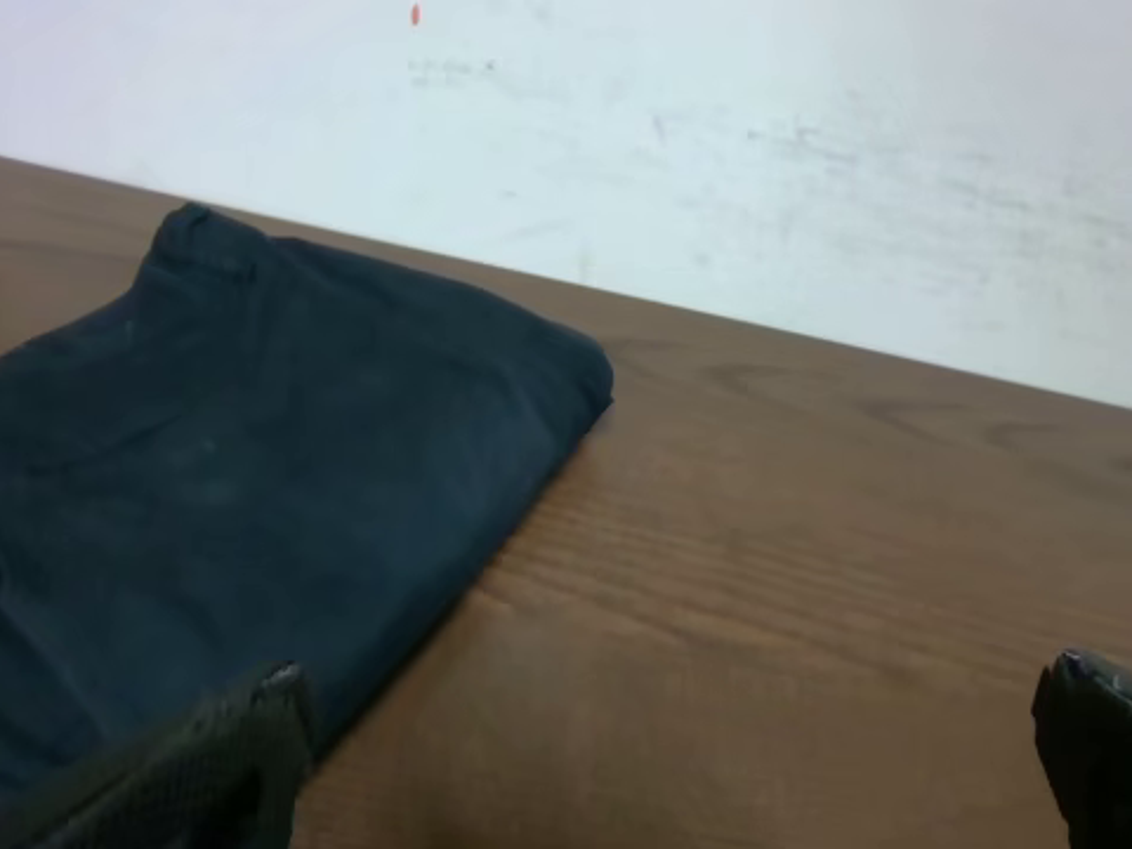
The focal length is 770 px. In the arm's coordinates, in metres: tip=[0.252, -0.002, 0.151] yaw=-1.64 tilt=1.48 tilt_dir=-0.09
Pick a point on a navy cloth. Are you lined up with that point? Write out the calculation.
Navy cloth: at (234, 475)
Going straight down, the gripper lands: below the picture
Gap right in the picture ≈ -0.146 m
Gap up in the picture ≈ 0.183 m
Picture right, in the arm's axes = (cos(yaw), sin(yaw)) = (cos(-1.64), sin(-1.64)) = (-0.069, -0.998)
Picture up, in the arm's axes = (-sin(yaw), cos(yaw)) = (0.998, -0.069)
Move = gap right × picture right + gap up × picture up = -0.146 × (-0.069, -0.998) + 0.183 × (0.998, -0.069) = (0.193, 0.133) m
Target = tip + move = (0.252, -0.002) + (0.193, 0.133) = (0.445, 0.131) m
Distance to move = √(0.193² + 0.133²) = 0.234 m
Lined up (within 0.02 m)? 0.234 ≥ 0.02, so no
